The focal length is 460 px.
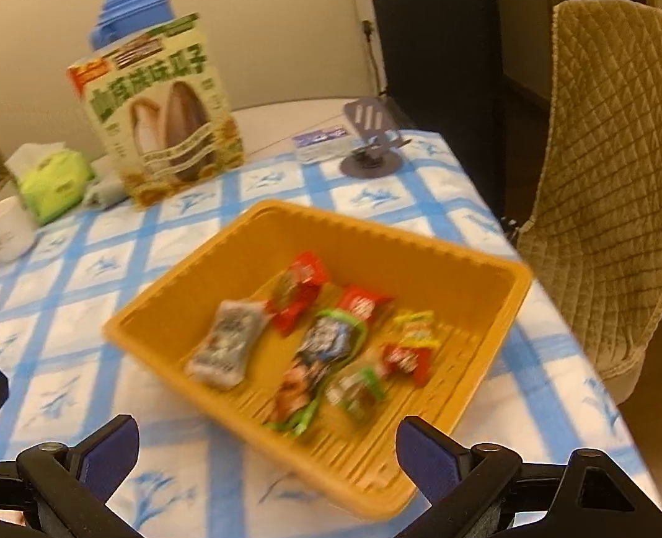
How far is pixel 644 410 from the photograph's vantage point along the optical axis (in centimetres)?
100.8

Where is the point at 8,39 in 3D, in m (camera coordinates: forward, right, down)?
(1.017, -0.921, -0.722)

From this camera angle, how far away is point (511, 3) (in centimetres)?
245.1

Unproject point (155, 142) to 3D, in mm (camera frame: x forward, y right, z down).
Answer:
(607, -241, -182)

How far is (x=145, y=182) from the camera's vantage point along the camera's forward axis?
0.627 meters

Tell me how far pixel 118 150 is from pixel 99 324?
26.2 centimetres

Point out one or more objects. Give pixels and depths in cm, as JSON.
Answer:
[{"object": "snack wrappers", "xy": [332, 335], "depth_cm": 36.0}, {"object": "sunflower seed bag", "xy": [161, 114], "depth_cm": 59.2}, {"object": "blue thermos", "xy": [127, 12], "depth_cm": 57.8}]

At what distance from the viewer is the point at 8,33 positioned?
1007 millimetres

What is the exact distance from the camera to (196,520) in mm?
269

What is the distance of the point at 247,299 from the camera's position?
1.441 feet

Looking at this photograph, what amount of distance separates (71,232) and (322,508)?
0.588 m

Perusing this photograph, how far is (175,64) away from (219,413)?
499mm

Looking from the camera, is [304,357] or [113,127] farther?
[113,127]

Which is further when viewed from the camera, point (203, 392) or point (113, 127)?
point (113, 127)

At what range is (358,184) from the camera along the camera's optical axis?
1.926ft

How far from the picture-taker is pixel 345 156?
0.655m

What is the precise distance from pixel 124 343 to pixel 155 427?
7.4 cm

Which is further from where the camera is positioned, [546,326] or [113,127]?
[113,127]
